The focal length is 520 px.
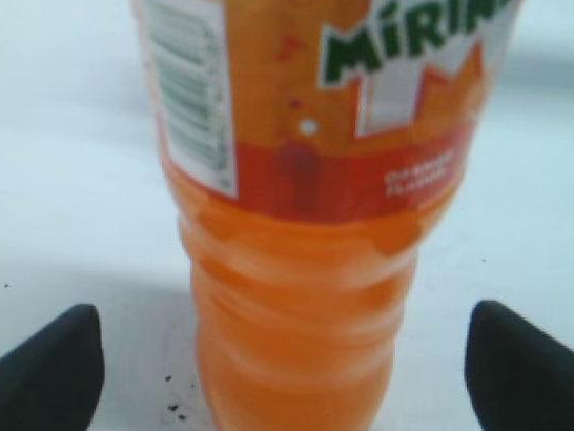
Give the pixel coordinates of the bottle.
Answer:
(305,300)

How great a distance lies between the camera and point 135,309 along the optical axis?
19.6 cm

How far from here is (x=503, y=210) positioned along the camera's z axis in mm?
238

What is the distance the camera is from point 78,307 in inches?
4.44

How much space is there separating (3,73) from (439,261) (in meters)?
0.268

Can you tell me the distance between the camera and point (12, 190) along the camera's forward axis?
0.237 meters

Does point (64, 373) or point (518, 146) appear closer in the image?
point (64, 373)

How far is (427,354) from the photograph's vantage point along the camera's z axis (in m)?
0.188

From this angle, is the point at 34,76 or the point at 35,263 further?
the point at 34,76

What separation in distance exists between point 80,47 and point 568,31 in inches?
12.85

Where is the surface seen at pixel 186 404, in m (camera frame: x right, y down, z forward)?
(-0.033, 0.061, 0.172)

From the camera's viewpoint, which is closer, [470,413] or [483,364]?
[483,364]

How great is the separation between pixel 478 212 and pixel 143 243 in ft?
0.488

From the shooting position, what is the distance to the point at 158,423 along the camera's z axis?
6.48 inches

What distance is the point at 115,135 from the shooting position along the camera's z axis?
267mm

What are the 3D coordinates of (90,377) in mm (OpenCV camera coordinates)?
(-42, 35, 113)

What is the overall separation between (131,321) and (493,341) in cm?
13.1

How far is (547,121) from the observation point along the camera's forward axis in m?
0.285
